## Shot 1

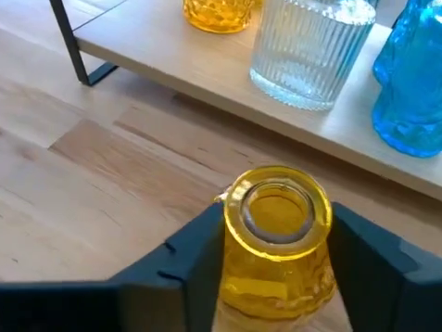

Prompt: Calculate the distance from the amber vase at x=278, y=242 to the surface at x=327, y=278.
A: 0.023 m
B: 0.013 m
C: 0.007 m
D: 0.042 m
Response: A

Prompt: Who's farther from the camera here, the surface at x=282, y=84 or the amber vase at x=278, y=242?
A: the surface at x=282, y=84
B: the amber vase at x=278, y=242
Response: A

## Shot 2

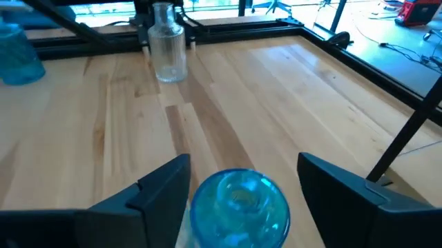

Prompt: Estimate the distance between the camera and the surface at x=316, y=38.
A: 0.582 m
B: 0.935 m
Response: A

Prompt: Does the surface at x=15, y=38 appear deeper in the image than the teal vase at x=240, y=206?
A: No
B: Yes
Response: B

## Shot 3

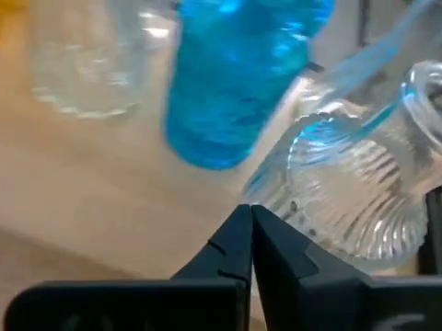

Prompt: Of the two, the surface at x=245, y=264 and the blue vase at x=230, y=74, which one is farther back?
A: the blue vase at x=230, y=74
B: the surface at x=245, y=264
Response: A

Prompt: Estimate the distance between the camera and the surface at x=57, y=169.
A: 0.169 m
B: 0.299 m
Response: A

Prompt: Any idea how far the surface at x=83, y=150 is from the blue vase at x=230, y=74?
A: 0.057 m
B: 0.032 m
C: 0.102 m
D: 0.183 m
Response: C

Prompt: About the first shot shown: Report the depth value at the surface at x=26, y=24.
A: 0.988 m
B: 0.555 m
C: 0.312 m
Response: C

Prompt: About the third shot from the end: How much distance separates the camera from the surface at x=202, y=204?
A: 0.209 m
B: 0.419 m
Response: A

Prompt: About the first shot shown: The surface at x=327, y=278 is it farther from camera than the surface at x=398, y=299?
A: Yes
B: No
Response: A

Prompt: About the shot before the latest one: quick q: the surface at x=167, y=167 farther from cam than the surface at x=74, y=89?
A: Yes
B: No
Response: B

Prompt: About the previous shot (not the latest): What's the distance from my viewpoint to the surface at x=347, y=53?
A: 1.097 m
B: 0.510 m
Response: B

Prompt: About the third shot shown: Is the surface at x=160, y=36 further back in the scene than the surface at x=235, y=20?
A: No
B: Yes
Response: B

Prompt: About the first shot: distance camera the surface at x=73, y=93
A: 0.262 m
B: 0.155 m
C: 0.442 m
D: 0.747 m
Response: A

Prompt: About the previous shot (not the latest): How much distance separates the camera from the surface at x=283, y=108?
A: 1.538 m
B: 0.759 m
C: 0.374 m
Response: C

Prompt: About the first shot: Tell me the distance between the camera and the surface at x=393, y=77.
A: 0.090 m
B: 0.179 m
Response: B

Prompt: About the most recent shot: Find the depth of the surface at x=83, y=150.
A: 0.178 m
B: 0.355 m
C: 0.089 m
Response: A

